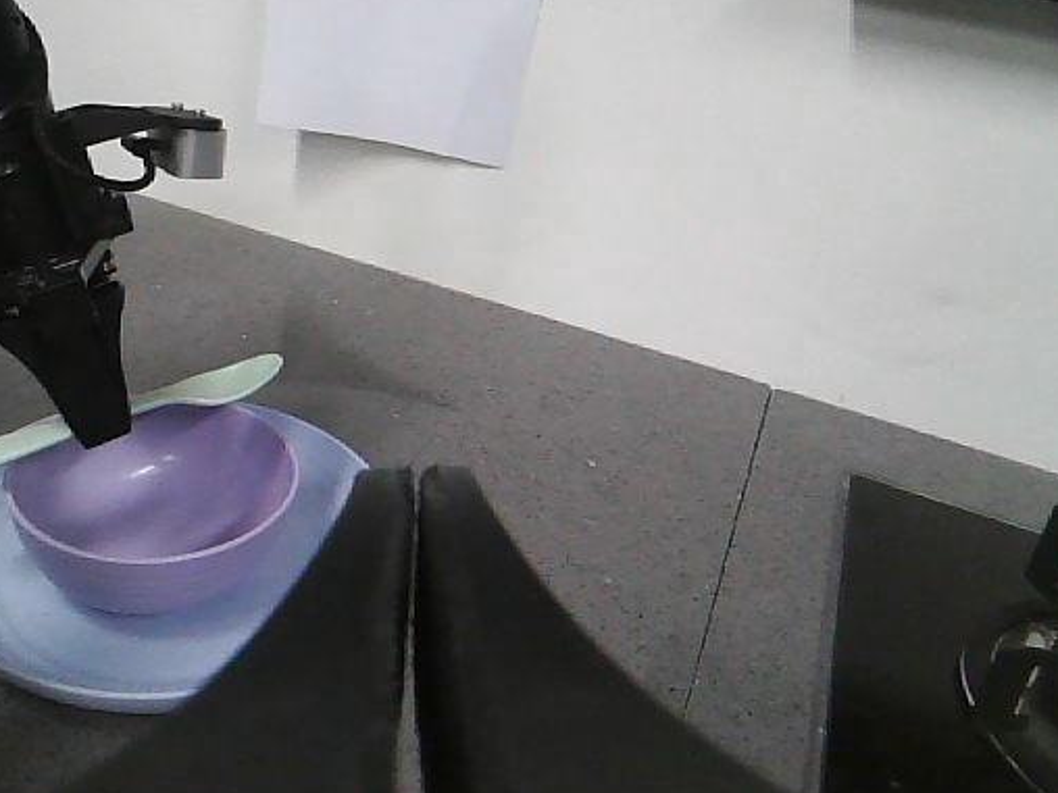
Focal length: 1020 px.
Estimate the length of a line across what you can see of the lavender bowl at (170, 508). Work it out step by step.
Physical span ≈ 12.8 cm
Opposite edges: (32, 557), (296, 465)
Span in the image = √((296 - 32)² + (557 - 465)²) = 280 px
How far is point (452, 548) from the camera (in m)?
0.09
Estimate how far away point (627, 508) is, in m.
0.62
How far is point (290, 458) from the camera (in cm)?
51.3
